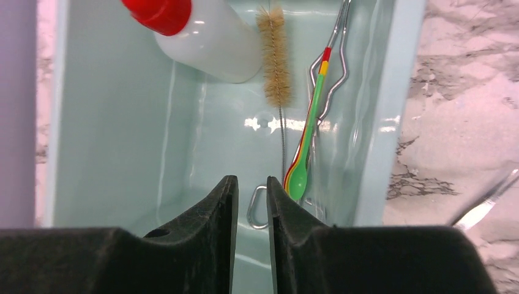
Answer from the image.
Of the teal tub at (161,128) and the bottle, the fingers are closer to the bottle.
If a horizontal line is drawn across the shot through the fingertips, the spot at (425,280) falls below it.
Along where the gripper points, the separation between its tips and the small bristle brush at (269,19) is 17 cm.
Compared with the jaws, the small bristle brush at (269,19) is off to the right.
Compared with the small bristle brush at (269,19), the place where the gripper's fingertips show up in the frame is lower.
